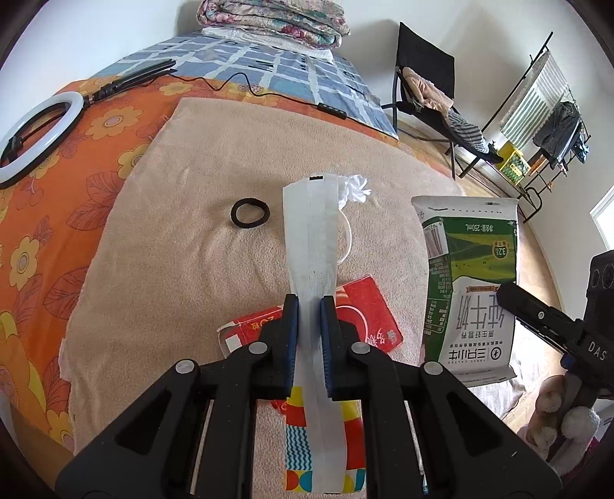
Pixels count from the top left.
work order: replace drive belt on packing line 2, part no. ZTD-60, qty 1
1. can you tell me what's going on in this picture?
a black two-fingered gripper is over a long white wrapper on a beige cloth, with a few packages and a black ring around it and a chair and clothes rack in the background.
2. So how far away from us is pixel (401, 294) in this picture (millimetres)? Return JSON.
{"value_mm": 247}
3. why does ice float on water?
ice floats because it is less dense than liquid water.
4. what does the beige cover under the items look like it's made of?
it looks like it's made of soft, fuzzy fabric.
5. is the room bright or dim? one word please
bright
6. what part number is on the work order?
the part number is ZTD-60.
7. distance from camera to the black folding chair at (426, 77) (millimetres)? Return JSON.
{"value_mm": 1079}
